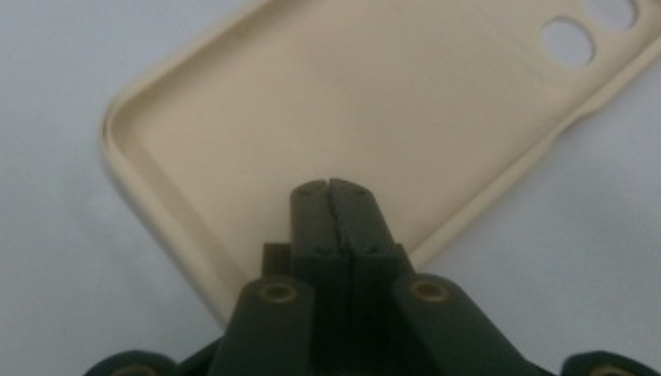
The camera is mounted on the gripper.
In this image, the depth of the beige phone case at pixel (389, 93) is roughly thirteen centimetres.
Seen from the camera, the point at (592, 17) lies at a depth of fifteen centimetres.
The range from the camera to the point at (601, 238) is thirteen centimetres.
The vector from the beige phone case at pixel (389, 93) to the point at (74, 43) has a length of nine centimetres.
The point at (582, 272) appears at a camera distance of thirteen centimetres.
The point at (74, 43) has a depth from the camera of twelve centimetres.
The point at (628, 158) is at a depth of fourteen centimetres.
